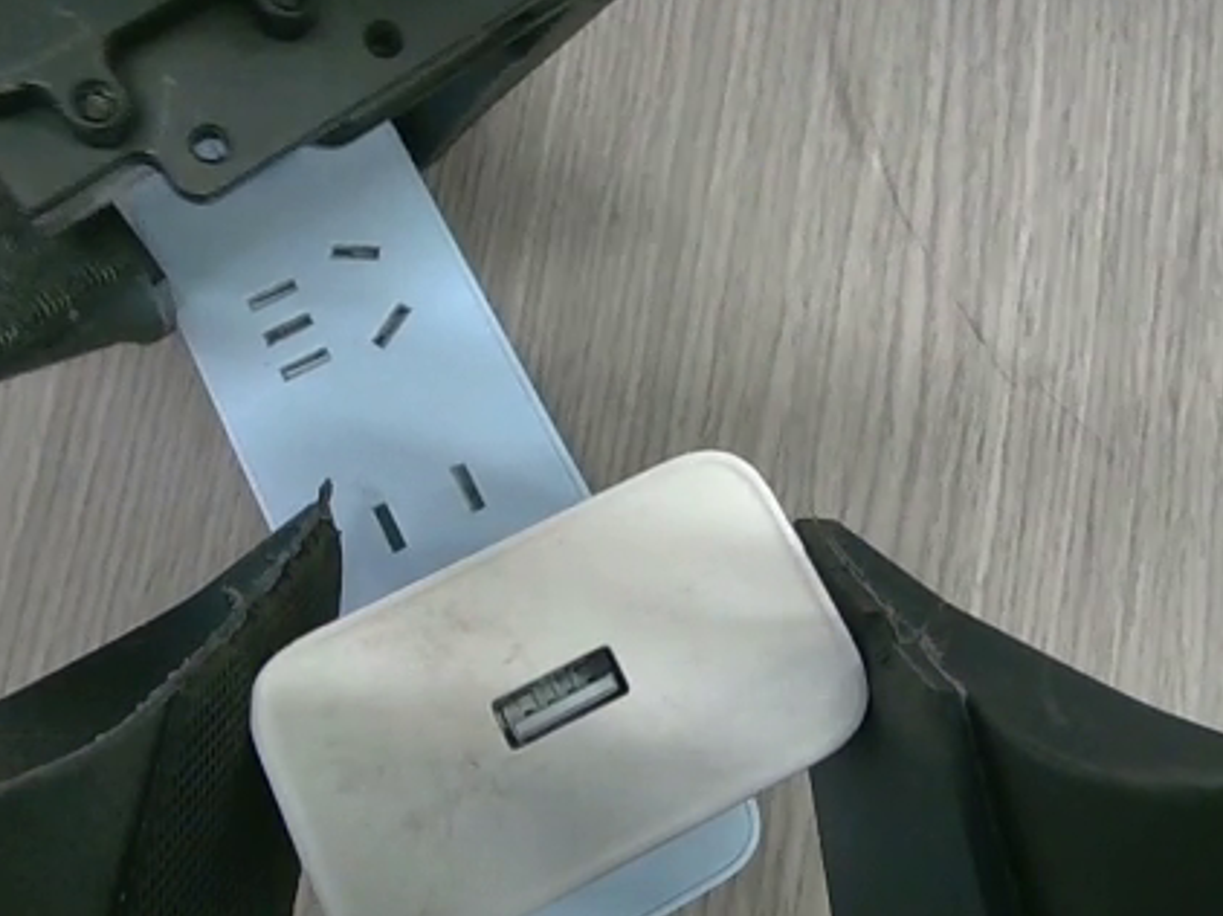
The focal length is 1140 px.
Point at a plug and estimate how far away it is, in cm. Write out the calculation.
Pixel: (560, 700)
Edges: (294, 838), (815, 578)
Span in pixels = sqrt((815 - 294)^2 + (838 - 578)^2) = 582 px
Physical span ≈ 5.1 cm
Distance from the camera = focal length * physical span / span in pixels = 1140 * 5.1 / 582 = 10.0 cm
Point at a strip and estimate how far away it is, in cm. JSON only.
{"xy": [352, 323], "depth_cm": 17.4}
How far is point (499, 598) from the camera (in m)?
0.101
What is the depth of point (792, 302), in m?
0.200
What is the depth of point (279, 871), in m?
0.116
